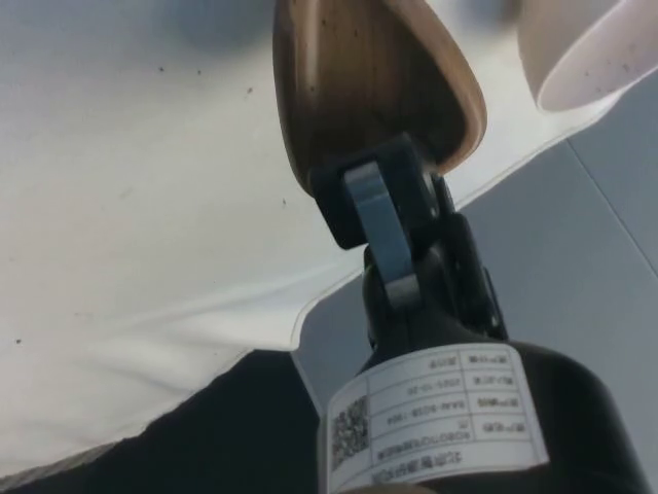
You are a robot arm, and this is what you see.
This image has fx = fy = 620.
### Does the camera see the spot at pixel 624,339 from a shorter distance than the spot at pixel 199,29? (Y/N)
N

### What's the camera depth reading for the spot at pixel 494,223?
About 1.289 m.

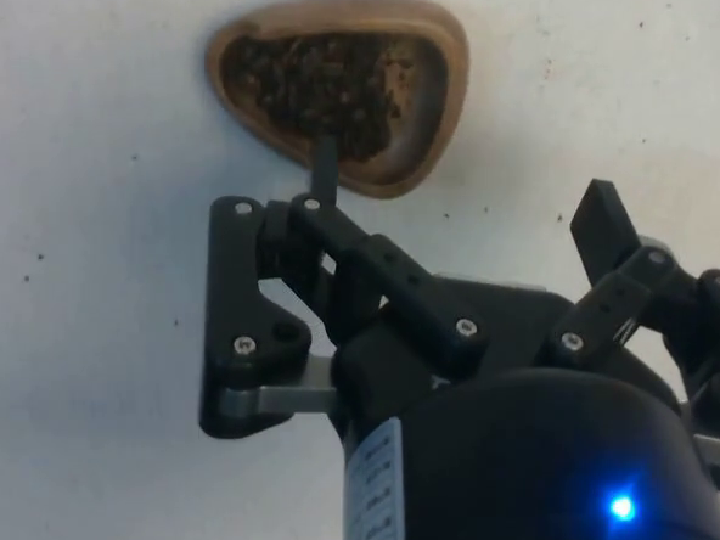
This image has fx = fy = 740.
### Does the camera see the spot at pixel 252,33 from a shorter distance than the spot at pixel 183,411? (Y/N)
Y

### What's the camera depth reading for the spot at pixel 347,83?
About 0.282 m.

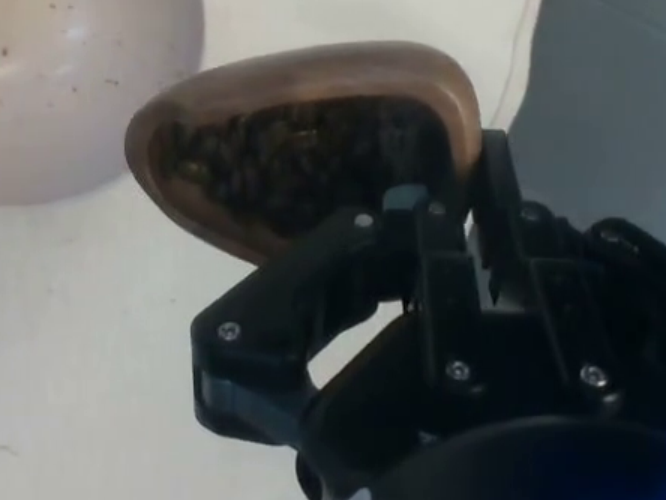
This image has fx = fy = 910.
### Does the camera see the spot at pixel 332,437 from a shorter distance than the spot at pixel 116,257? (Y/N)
Y

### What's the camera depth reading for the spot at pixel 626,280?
About 0.176 m.

